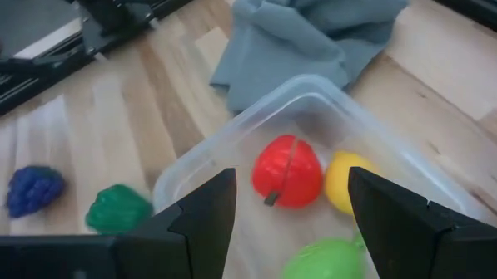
From the camera's view, to sweep the yellow lemon away from the gripper, do you sweep to the left? no
If a hook dragged the yellow lemon horizontally until it reached the nearer side edge of the picture, would it move right or left? right
